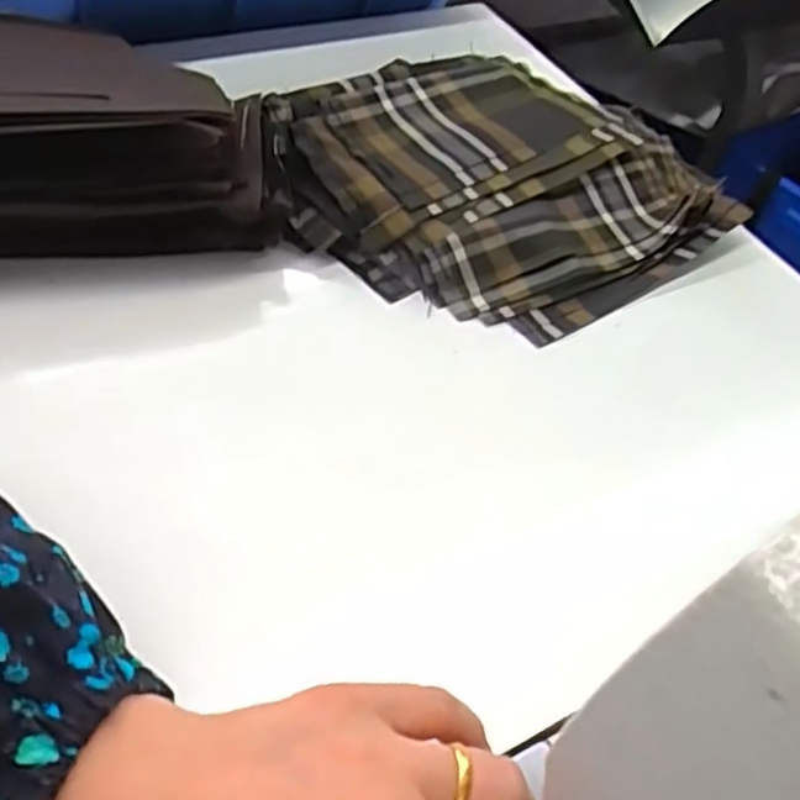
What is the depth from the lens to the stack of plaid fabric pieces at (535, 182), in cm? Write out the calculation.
Edge pixels: (265, 98), (721, 236)
True span across the line of sight ≈ 28.3 cm
Span in pixels = √((721 - 265)² + (236 - 98)²) = 476 px
Focal length ≈ 810 px
Distance = focal length × true span / span in pixels = 810 × 28.3 / 476 = 48.2 cm
